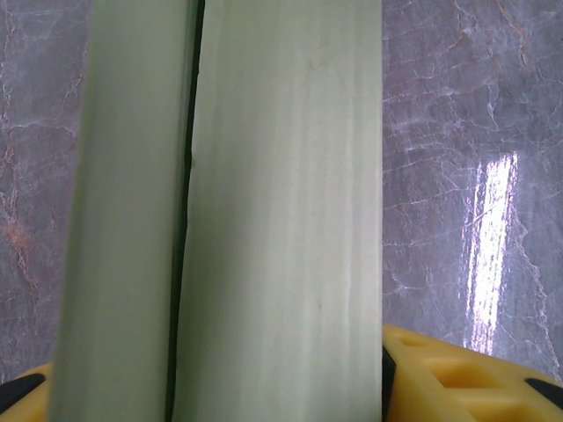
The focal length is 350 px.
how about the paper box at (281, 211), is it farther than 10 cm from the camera nope
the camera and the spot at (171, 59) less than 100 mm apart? yep
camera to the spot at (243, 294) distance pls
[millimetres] around 64 mm
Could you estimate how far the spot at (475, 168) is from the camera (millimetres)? around 166 mm
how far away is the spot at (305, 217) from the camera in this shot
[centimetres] around 6.7 cm
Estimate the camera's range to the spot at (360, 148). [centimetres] around 7.0 cm
